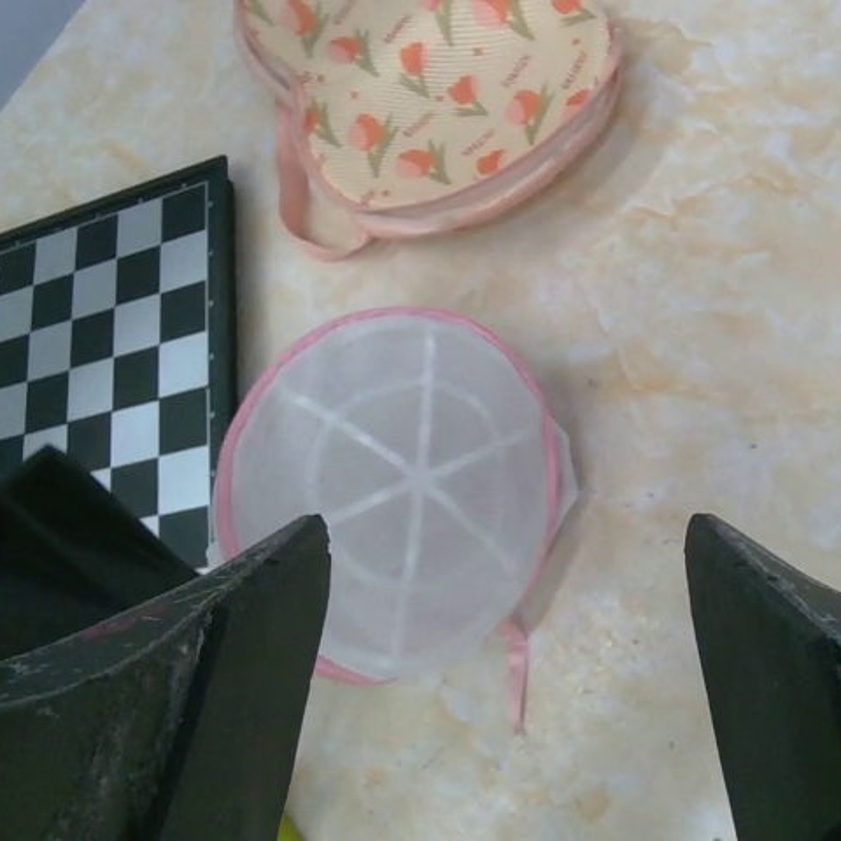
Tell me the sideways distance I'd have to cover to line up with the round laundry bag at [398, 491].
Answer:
5.0 cm to the left.
